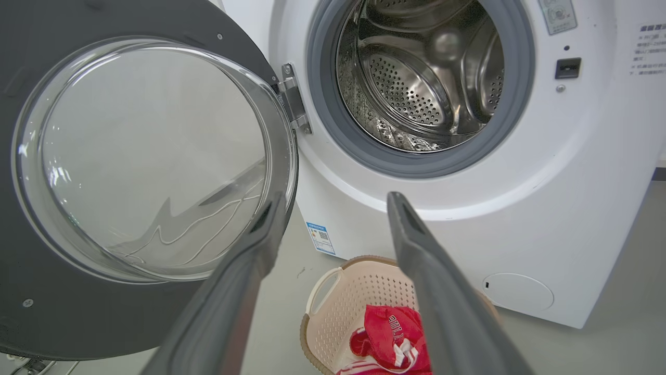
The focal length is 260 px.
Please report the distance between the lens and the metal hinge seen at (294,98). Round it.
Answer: Estimated at 20 in.
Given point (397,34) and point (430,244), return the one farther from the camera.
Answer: That would be point (397,34).
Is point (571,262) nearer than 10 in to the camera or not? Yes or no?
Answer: No.
